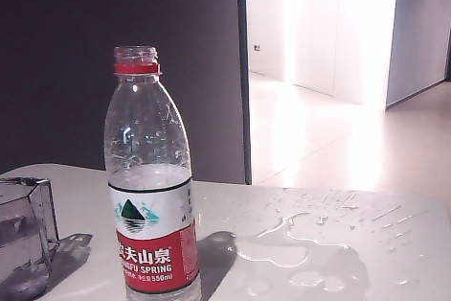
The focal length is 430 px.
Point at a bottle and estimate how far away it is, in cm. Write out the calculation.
Position in the image: (145, 136)
Endpoints: (109, 189), (190, 181)
Size in the image = sqrt((190 - 109)^2 + (189 - 181)^2) = 81 px
True size: about 6.0 cm
Depth = focal length * true size / size in the image = 430 * 6.0 / 81 = 31.9 cm
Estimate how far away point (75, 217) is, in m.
0.592
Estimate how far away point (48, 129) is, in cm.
155.6
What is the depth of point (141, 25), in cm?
186.4
